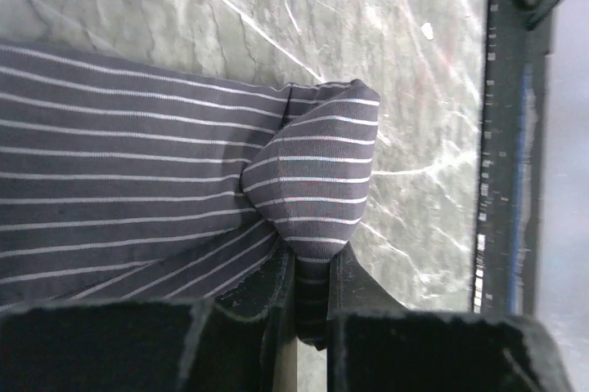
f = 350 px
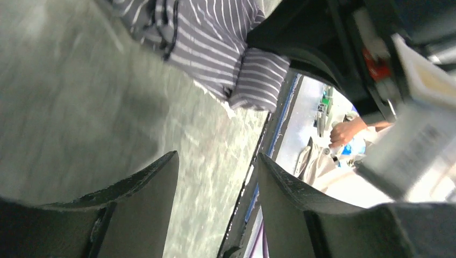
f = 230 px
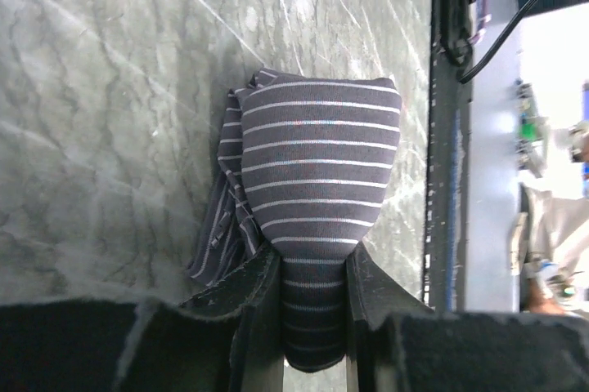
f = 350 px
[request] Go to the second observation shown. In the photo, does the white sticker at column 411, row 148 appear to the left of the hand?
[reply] No
